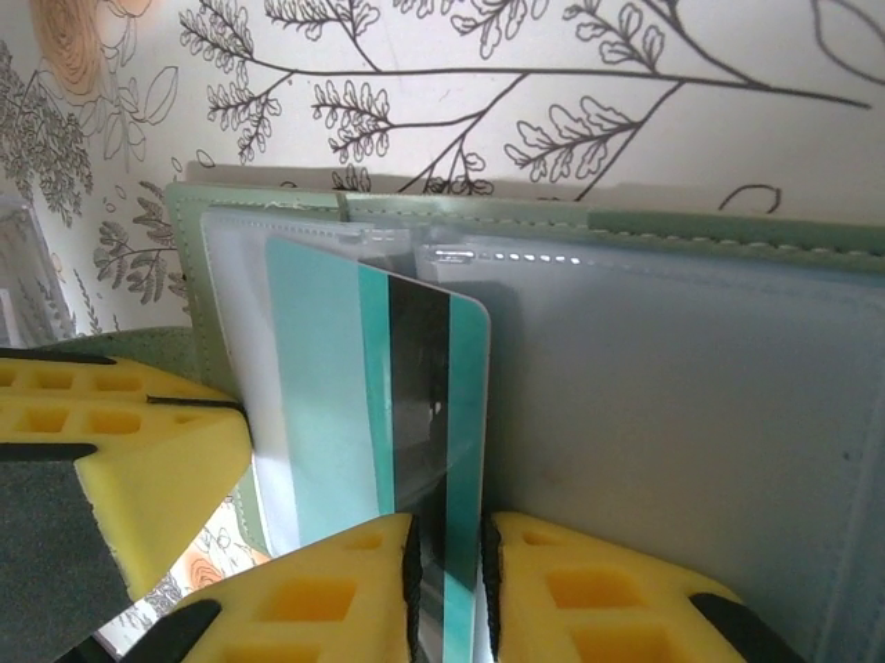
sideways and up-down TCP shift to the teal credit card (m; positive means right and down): [-0.012, -0.031]
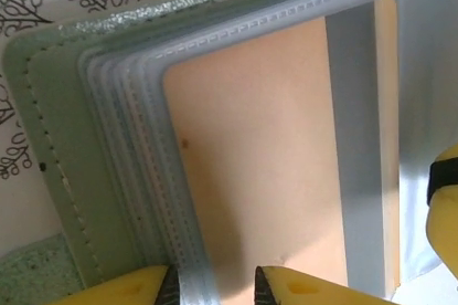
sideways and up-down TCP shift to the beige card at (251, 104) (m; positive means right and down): [0.006, -0.039]
